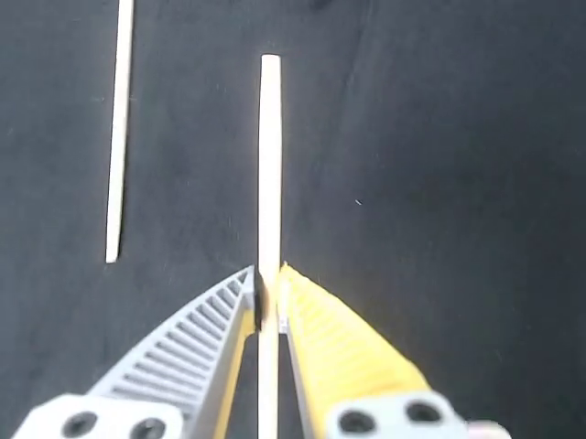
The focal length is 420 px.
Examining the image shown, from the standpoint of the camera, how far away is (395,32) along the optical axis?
0.692 feet

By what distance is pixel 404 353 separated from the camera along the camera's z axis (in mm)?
235

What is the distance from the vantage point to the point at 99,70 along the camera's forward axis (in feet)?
0.71

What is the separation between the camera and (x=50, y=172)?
226mm

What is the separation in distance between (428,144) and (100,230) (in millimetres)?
184

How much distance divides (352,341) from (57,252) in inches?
7.79

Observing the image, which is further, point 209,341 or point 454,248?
point 454,248

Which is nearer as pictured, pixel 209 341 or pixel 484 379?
pixel 209 341

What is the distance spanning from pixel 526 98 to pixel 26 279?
0.29m

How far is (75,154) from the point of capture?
22.4 cm

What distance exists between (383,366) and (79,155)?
20.0 cm

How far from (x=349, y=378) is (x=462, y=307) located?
171 mm

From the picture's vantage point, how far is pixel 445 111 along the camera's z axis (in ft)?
0.71

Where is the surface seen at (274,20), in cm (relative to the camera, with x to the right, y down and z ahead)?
(-0.4, -9.8, 21.1)

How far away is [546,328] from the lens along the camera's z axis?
0.759 feet

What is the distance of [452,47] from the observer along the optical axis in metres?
0.21

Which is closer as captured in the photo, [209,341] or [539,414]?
[209,341]

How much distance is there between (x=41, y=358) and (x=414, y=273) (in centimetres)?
21.8

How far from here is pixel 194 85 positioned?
0.712ft

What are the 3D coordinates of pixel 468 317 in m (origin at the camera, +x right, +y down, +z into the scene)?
(0.103, 0.057, 0.232)

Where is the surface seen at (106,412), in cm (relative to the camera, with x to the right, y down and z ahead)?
(-3.0, 3.4, 7.1)
